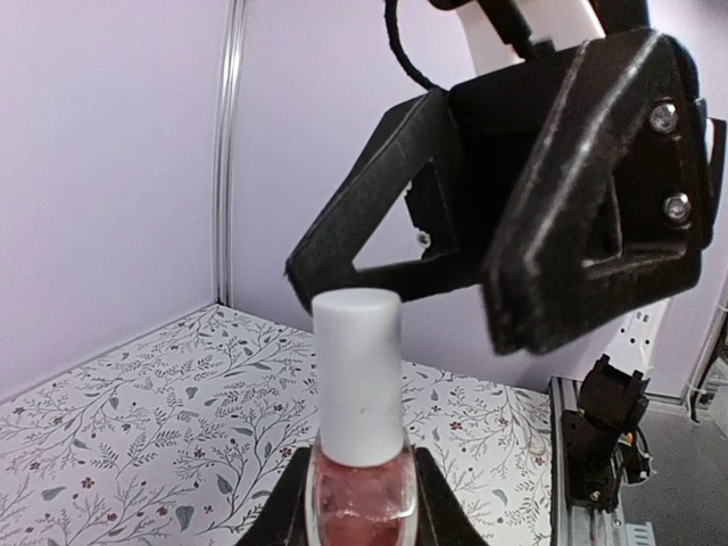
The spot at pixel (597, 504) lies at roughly 337 mm from the camera.
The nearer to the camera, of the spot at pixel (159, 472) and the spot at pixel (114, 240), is the spot at pixel (159, 472).
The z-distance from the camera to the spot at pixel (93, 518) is 272 mm.
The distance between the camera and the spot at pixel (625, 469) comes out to 393 mm.
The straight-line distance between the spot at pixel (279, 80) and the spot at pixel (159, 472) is 706 mm.
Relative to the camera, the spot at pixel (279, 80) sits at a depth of 708 mm.
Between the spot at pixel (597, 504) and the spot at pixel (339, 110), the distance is 732 mm.
